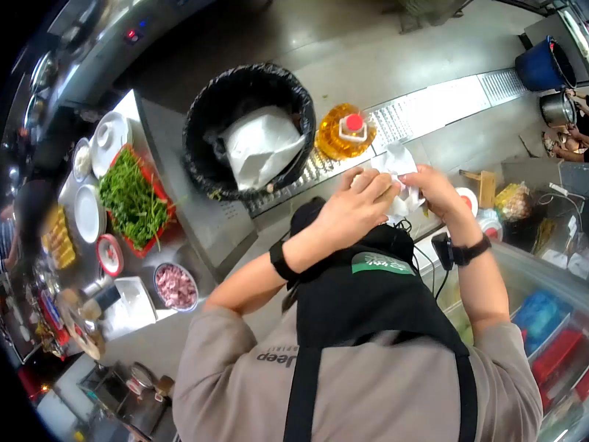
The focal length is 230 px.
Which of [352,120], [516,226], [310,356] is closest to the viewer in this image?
[310,356]

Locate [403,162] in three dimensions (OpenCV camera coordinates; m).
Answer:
(0.174, -0.096, 0.326)

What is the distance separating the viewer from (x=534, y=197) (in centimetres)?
93.6

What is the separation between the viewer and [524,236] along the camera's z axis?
93.3cm

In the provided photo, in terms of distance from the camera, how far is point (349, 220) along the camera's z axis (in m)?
0.314

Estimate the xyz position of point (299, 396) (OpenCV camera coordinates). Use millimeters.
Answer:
(-2, 157, 159)

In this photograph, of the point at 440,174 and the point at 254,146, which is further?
the point at 254,146

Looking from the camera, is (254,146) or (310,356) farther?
(254,146)

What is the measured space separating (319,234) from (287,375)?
0.204 metres

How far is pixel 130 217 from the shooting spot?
1.761 ft

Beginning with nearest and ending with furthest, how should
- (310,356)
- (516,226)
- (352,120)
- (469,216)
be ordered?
(310,356)
(469,216)
(352,120)
(516,226)

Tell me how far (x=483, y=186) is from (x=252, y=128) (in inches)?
56.85

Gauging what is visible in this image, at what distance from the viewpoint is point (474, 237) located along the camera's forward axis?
276 millimetres

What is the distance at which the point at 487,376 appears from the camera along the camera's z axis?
130mm

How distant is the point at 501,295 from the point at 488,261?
7.3 centimetres

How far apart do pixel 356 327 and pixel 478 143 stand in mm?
1896

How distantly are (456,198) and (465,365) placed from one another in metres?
0.237

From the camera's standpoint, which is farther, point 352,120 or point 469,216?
point 352,120

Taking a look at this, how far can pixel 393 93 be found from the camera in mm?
1282

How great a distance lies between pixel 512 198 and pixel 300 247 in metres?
1.681

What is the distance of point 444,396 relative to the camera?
0.419 feet

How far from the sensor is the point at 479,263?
0.276 metres

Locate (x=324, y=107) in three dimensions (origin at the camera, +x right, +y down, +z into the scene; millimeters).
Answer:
(174, -733, 1330)
